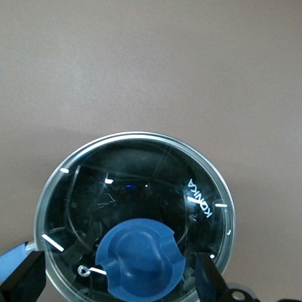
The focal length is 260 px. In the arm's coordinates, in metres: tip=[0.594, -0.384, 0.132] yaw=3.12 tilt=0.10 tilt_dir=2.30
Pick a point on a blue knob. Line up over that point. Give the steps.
Blue knob: pixel (139, 260)
Going straight down, the gripper lands at: (121, 250)
Error right in the picture ≈ 0.012 m
Error up in the picture ≈ -0.007 m
Picture right, in the arm's axes = (cos(yaw), sin(yaw)) = (cos(3.12), sin(3.12)) = (-1.000, 0.022)
Picture up, in the arm's axes = (-sin(yaw), cos(yaw)) = (-0.022, -1.000)
Move = error right × picture right + error up × picture up = 0.012 × (-1.000, 0.022) + (-0.007) × (-0.022, -1.000) = (-0.012, 0.007) m
Target = tip + move = (0.594, -0.384) + (-0.012, 0.007) = (0.582, -0.377) m
Distance to move = √((-0.012)² + 0.007²) = 0.014 m
Lined up to begin with (within 0.02 m)? 0.014 < 0.02, so yes
